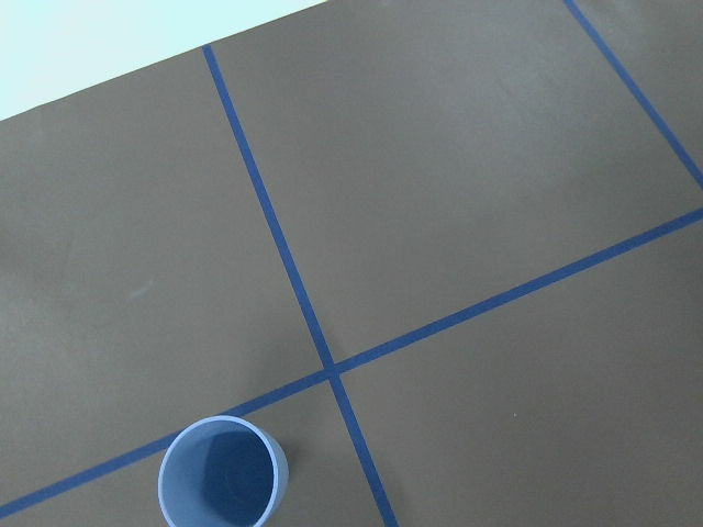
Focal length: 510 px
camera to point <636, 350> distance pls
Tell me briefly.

Roughly 44.8 cm from the viewpoint.

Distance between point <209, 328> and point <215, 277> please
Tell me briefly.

Estimated: 5.0 cm.

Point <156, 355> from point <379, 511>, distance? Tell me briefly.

roughly 24.0 cm

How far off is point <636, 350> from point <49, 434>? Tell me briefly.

approx 52.4 cm

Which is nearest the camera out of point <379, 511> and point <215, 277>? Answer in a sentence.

Point <379, 511> is closer to the camera.

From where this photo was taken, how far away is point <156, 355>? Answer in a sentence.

I'd estimate 47.0 cm.

